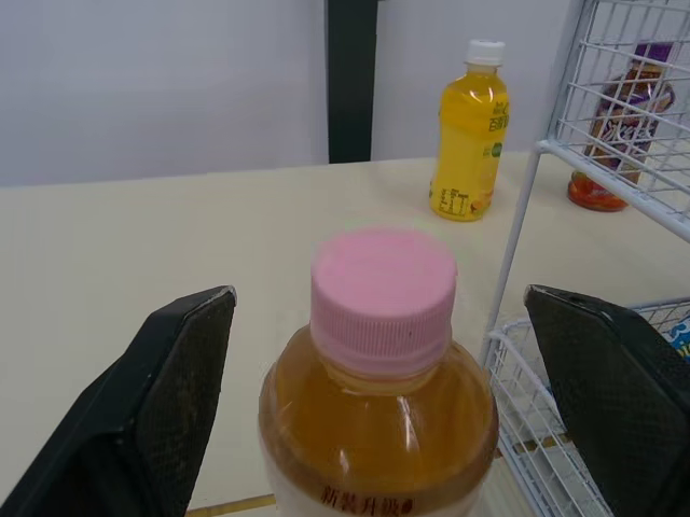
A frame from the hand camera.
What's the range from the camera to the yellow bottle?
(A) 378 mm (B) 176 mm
A
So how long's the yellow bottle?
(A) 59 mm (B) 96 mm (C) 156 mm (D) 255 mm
C
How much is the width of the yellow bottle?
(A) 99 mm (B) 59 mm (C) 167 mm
B
